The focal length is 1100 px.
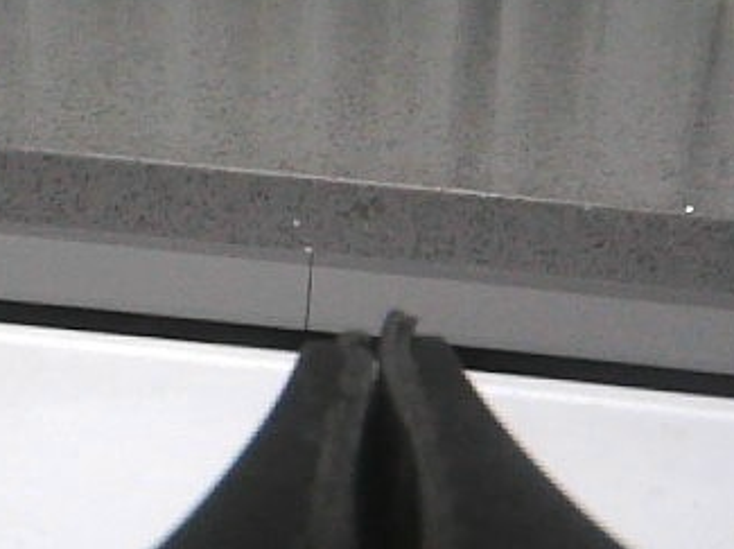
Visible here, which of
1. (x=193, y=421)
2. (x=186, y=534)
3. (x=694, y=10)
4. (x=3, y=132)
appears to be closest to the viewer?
(x=186, y=534)

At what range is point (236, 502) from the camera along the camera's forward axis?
0.088 m

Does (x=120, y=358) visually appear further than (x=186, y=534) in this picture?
Yes

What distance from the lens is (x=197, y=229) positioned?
536mm

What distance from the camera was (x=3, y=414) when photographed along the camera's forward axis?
19.56 inches

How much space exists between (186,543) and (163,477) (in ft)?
1.294

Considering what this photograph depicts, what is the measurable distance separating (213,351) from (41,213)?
0.108 metres

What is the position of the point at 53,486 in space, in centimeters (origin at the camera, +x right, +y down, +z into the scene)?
(-12.5, 8.3, 45.5)

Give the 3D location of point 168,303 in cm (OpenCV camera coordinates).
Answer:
(-10.0, 1.4, 56.5)

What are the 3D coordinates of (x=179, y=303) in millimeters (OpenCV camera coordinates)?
(-95, 14, 565)

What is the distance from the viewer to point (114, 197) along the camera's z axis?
1.746 ft

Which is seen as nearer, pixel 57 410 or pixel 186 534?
pixel 186 534

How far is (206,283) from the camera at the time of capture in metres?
0.549

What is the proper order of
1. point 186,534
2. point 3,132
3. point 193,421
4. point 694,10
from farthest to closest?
point 694,10 → point 3,132 → point 193,421 → point 186,534

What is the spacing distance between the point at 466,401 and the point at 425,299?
1.469 feet

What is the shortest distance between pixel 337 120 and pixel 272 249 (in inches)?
4.04

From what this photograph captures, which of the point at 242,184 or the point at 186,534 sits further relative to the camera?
the point at 242,184

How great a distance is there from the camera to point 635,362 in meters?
0.566

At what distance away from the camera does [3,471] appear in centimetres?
46.1

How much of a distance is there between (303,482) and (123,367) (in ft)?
1.517

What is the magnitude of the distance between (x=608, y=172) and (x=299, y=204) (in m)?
0.159

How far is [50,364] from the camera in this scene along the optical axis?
53.7 centimetres

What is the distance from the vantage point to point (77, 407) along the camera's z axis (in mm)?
505
